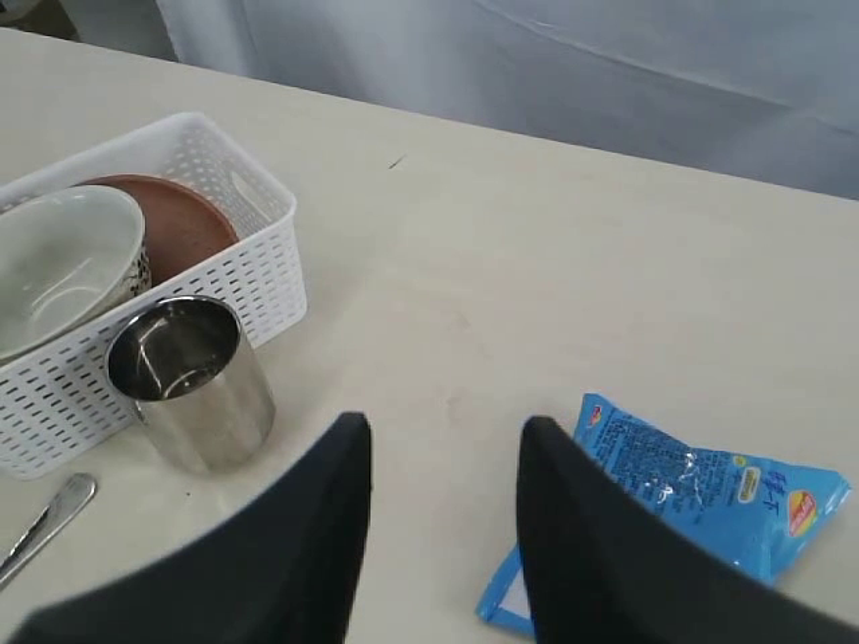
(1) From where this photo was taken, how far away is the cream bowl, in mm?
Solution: About 411 mm from the camera.
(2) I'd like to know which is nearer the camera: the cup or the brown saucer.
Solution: Closer: the cup
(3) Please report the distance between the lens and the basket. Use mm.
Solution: Maybe 347 mm.
